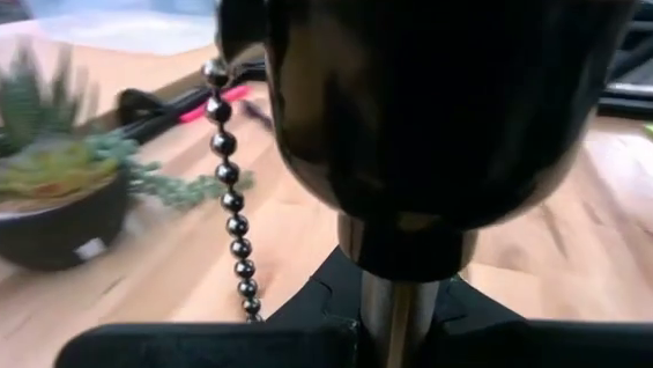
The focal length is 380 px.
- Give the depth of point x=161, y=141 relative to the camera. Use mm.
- roughly 468 mm
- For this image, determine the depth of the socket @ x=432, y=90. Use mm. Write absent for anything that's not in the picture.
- roughly 47 mm
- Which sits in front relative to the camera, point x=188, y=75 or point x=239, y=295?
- point x=239, y=295
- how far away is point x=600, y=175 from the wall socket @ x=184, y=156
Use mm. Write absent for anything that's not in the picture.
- absent
